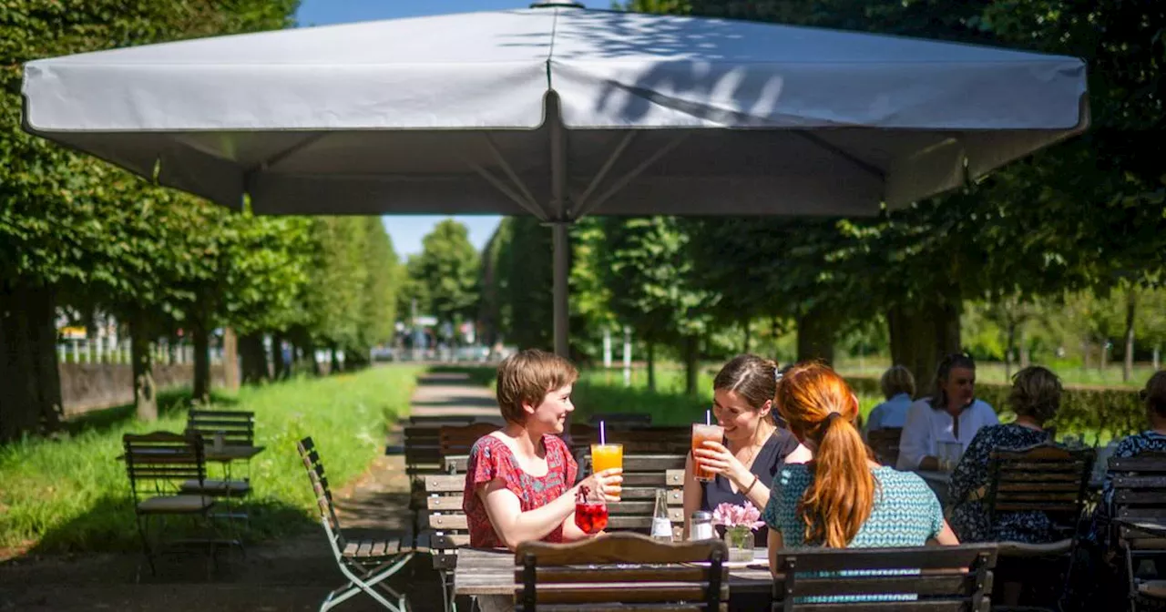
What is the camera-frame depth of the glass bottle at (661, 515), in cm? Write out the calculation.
Opposite edges: (664, 489), (661, 540)
True size parallel to the image plane ≈ 18.1 cm
Apparent size = √((664 - 661)² + (540 - 489)²) = 51 px
Focal length ≈ 1220 px
Depth = focal length · true size / apparent size = 1220 · 18.1 / 51 = 433.0 cm
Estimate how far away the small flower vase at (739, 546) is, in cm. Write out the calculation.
Opposite edges: (739, 525), (739, 562)
True size parallel to the image plane ≈ 13.0 cm
Apparent size = 562 - 525 = 37 px
Depth = focal length · true size / apparent size = 1220 · 13.0 / 37 = 428.6 cm
